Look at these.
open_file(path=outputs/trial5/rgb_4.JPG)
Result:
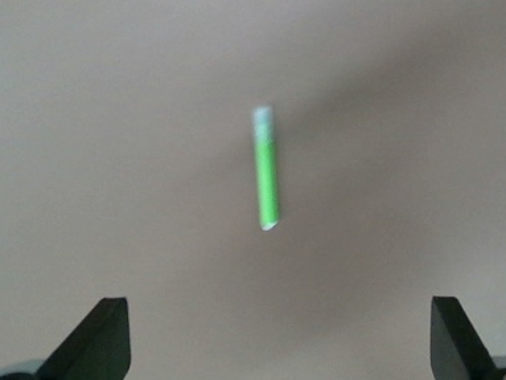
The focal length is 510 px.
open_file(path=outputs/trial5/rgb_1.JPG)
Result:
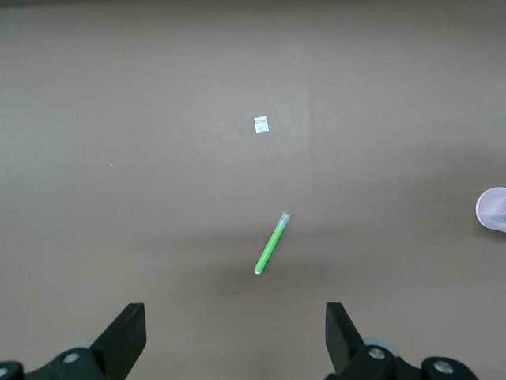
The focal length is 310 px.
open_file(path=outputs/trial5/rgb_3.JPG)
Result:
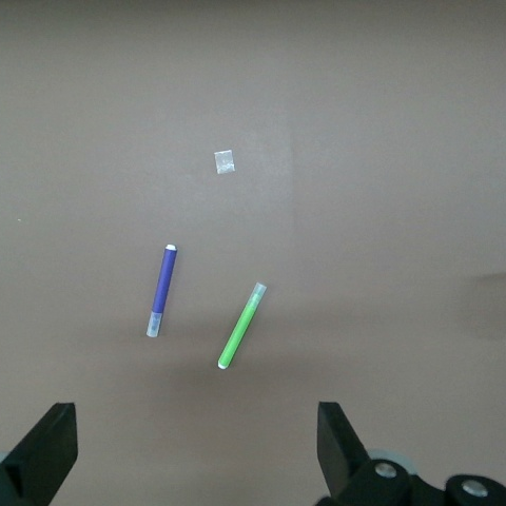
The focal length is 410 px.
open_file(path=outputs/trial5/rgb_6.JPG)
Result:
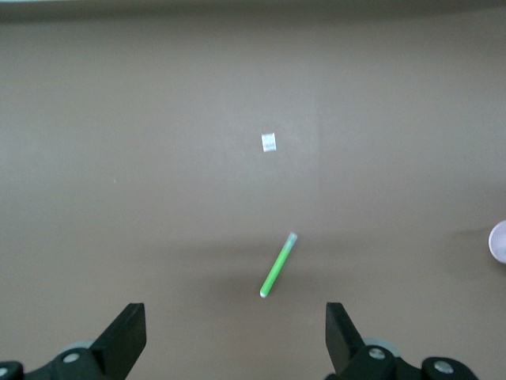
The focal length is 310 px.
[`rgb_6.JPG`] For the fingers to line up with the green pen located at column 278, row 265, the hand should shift 5cm right.
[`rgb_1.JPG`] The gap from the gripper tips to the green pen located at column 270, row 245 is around 43cm.
